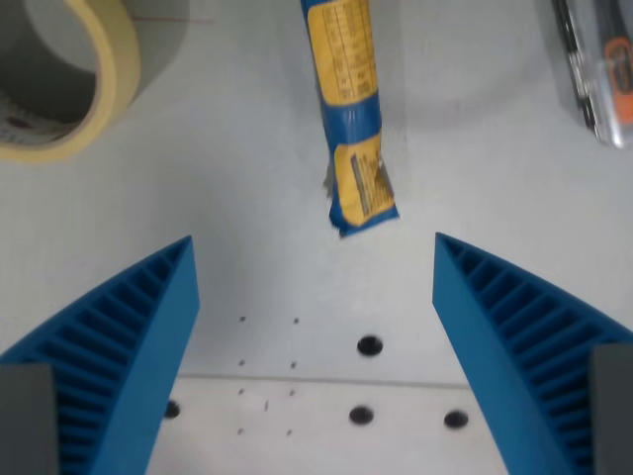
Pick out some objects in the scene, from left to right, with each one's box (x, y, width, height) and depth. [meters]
1. yellow masking tape roll: [0, 0, 140, 162], 0.315 m
2. blue and yellow wrapper: [302, 0, 97, 237], 0.294 m
3. clear plastic package: [553, 0, 80, 147], 0.313 m

